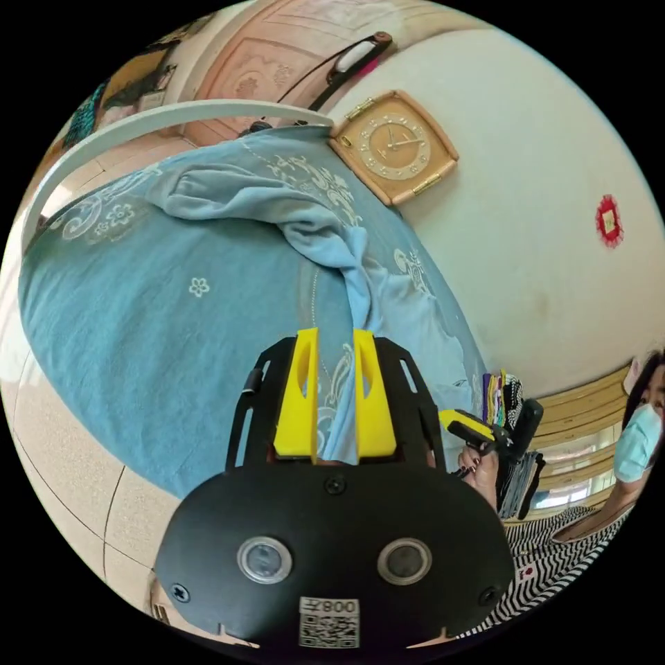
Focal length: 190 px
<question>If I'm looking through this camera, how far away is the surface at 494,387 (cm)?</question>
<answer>Depth: 93.6 cm.</answer>
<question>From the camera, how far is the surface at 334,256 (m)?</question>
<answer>About 0.294 m from the camera.</answer>
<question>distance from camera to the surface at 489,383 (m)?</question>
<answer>0.968 m from the camera.</answer>
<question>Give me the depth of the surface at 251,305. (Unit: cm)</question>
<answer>About 21.1 cm.</answer>
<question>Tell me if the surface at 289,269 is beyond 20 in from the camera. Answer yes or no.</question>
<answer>No.</answer>
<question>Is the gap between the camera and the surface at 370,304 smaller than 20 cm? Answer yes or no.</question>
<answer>No.</answer>
